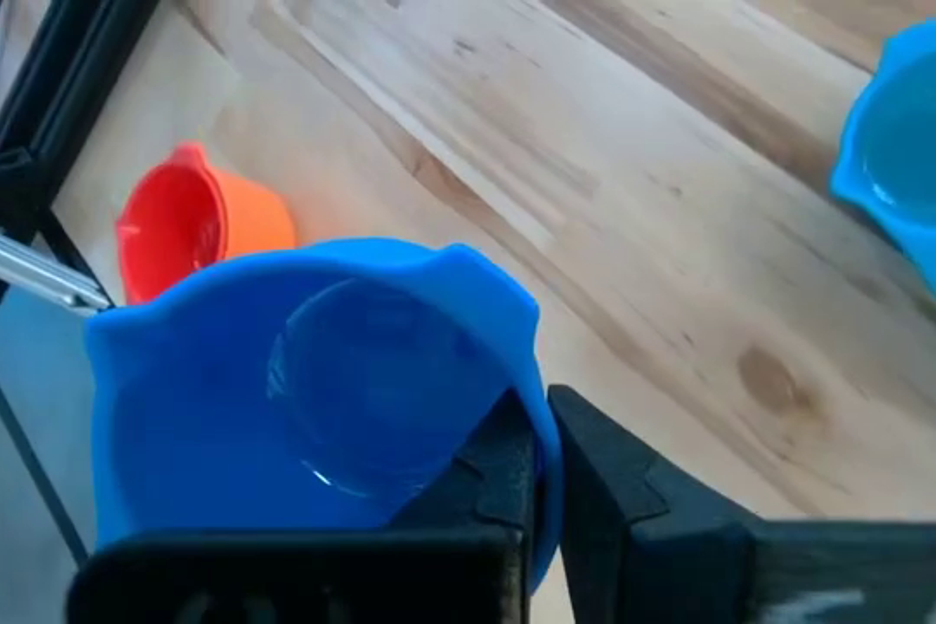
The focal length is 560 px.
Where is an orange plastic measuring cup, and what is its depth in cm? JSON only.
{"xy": [203, 217], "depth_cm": 32.3}
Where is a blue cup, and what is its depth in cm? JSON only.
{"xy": [935, 158], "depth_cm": 19.0}
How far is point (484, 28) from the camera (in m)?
0.28
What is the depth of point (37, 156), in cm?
40.4
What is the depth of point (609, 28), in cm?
25.2
